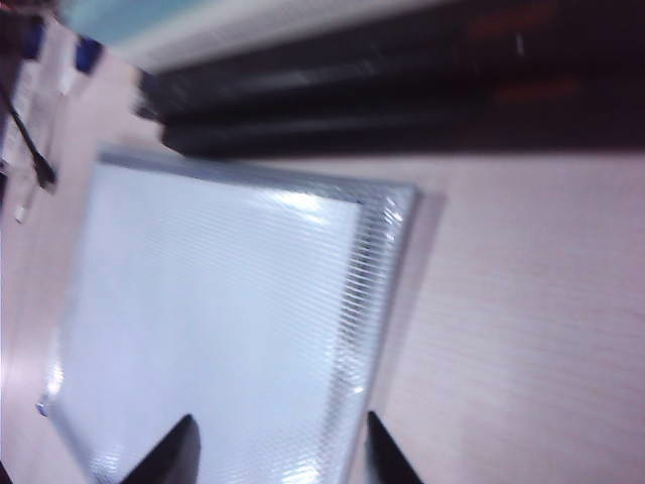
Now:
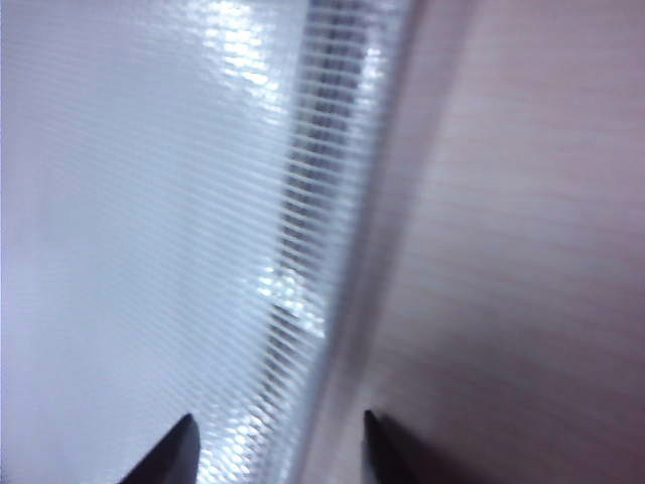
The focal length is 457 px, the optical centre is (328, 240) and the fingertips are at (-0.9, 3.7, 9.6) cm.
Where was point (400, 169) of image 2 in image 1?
[405, 292]
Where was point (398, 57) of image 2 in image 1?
[403, 237]
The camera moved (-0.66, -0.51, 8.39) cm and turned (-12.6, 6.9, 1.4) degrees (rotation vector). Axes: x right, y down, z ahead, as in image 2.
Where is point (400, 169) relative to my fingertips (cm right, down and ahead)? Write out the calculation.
Match in image 1: (405, 292)
Lens distortion: small
Without the rotation = (405, 292) rotated by (12.6, -6.9, -1.4) degrees = (349, 190)
Parallax in x = 349 − 400 = -51 px
Pixels from centre = 349 − 328 = 21 px
Depth = (focal length × move right − pixels from centre × move ahead) / parallax = (457 × (-0.66) − 21 × 8.39) / (-51) = (-301.62 − 176.19) / (-51) = -477.81 / (-51) = 9.4 cm
Right of the camera = (x − centre x) × depth / focal length = (400 − 328) × 9.4 / 457 = 1.5 cm
Down from the camera = (y − centre y) × depth / focal length = (169 − 240) × 9.4 / 457 = -1.5 cm
From the fingertips = (right, down, depth) − fingertips = (1.5, -1.5, 9.4) − (-0.9, 3.7, 9.6) = (2.4, -5.2, -0.2) cm
Between the fingers? no
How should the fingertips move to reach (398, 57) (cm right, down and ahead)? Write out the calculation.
Match in image 1: (403, 237)
Lens distortion: small
Without the rotation = (403, 237) rotated by (12.6, -6.9, -1.4) degrees = (347, 134)
Parallax in y = 134 − 57 = 77 px
Pixels from centre = 134 − 240 = -106 px
Depth = (focal length × move down − pixels from centre × move ahead) / parallax = (457 × (-0.51) − (-106) × 8.39) / 77 = (-233.07 − (-889.34)) / 77 = 656.27 / 77 = 8.5 cm
Right of the camera = (x − centre x) × depth / focal length = (398 − 328) × 8.5 / 457 = 1.3 cm
Down from the camera = (y − centre y) × depth / focal length = (57 − 240) × 8.5 / 457 = -3.4 cm
From the fingertips = (right, down, depth) − fingertips = (1.3, -3.4, 8.5) − (-0.9, 3.7, 9.6) = (2.2, -7.1, -1.1) cm
Between the fingers? no
